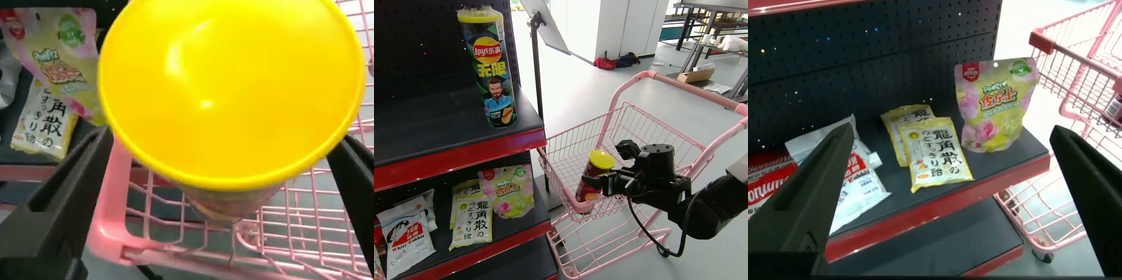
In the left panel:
(1) point [95, 184] further than 25 centimetres from cam
Write 1 for yes and 0 for no.
Solution: 0
(2) Compute the norm of the vector from point [95, 184] to the yellow lid at pixel [230, 85].
Solution: Around 6.5 centimetres.
(3) How far from the camera would you say the yellow lid at pixel [230, 85] is?
Solution: Around 7.2 centimetres.
(4) Tell me the distance between the camera and point [38, 101].
Solution: Around 51.0 centimetres.
(5) Could you check if point [273, 105] is closer to the camera than 20 centimetres? Write 1 for yes and 0 for no.
Solution: 1
(6) Which of these two is further from the camera: point [60, 98], point [216, 122]?
Solution: Point [60, 98].
(7) Checking: how far is point [322, 8] from my camera right now?
Solution: Around 6.9 centimetres.
